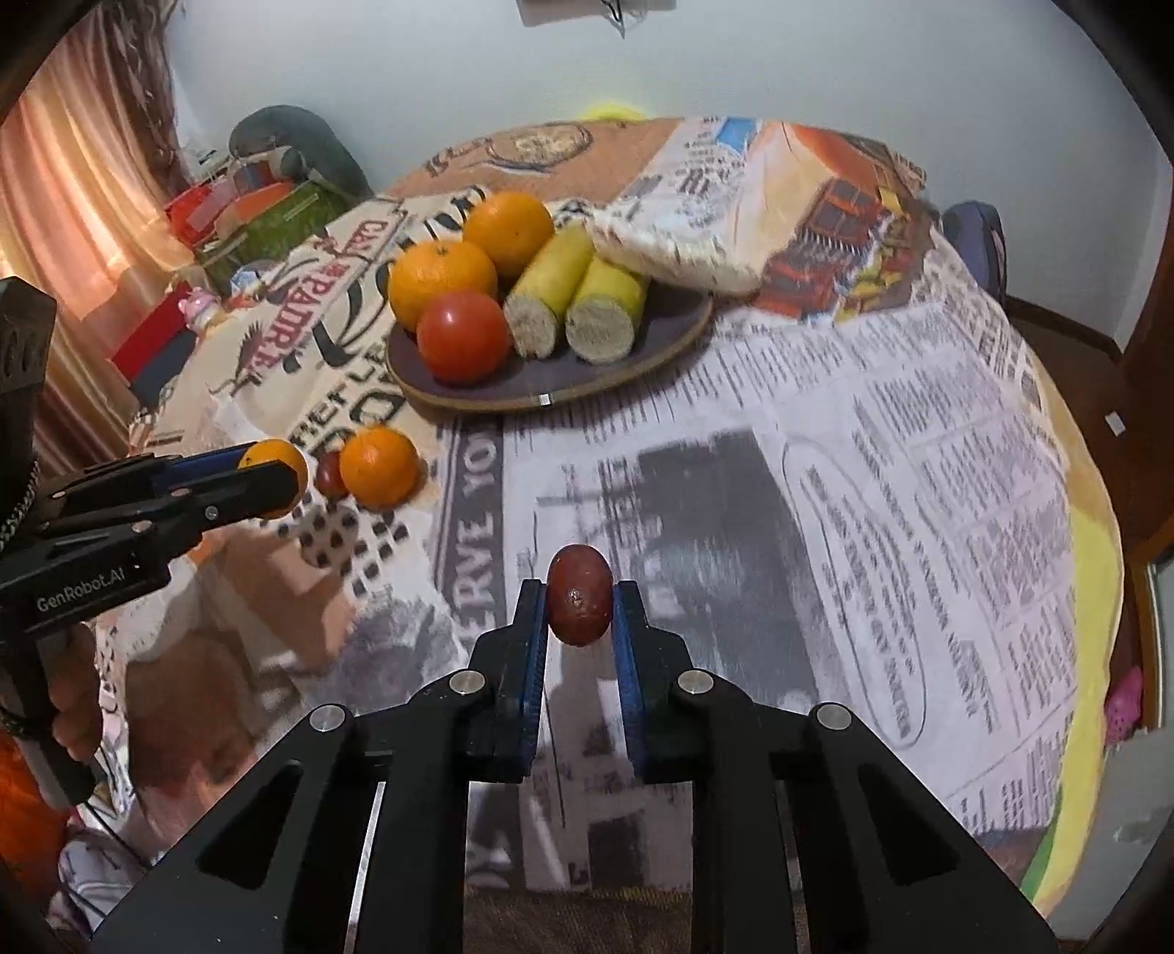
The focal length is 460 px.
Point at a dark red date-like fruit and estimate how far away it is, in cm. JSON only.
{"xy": [580, 604], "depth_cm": 11.2}
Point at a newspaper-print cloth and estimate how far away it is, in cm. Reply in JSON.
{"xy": [844, 456], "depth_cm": 17.0}
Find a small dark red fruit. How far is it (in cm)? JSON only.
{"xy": [332, 474], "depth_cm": 20.3}
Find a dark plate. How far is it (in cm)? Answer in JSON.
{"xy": [631, 360], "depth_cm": 21.5}
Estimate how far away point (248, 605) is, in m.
0.171
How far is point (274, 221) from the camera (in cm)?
104.3
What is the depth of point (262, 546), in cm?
19.6
